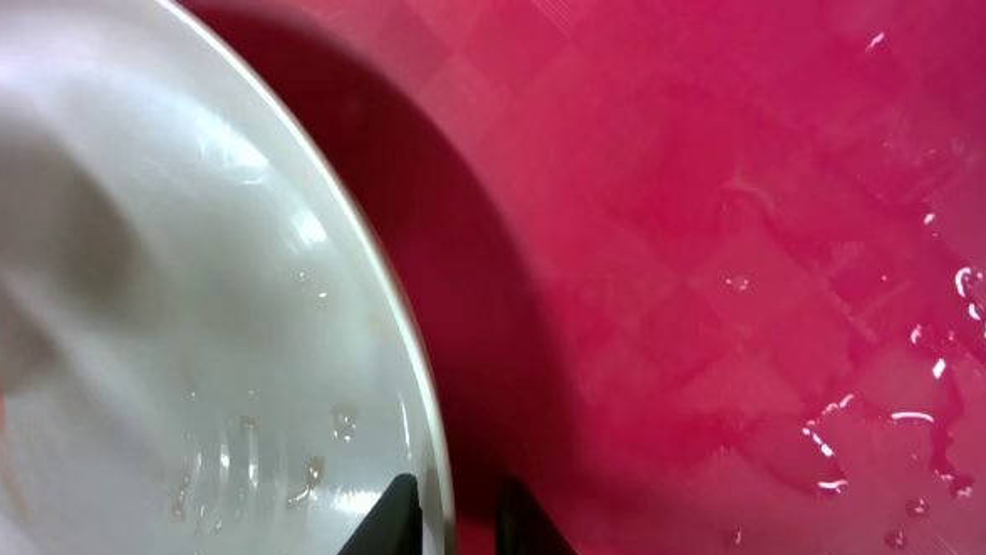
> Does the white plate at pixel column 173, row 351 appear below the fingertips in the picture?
no
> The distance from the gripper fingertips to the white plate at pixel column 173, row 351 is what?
6.4 cm
